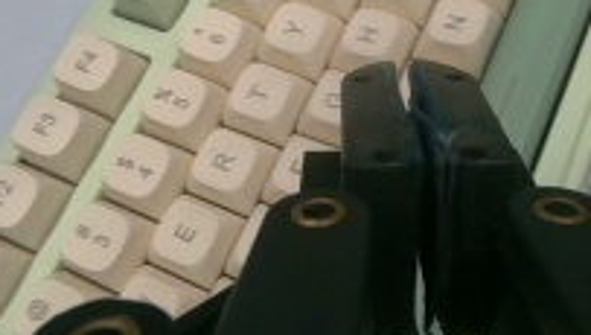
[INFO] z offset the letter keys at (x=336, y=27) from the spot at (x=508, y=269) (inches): 3.3
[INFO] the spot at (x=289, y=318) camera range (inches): 2.4
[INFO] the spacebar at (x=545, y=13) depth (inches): 5.6
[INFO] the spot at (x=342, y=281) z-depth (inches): 2.6
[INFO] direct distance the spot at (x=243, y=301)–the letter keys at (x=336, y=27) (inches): 4.3
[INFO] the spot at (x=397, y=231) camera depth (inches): 3.3
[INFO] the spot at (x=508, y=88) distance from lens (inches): 5.4
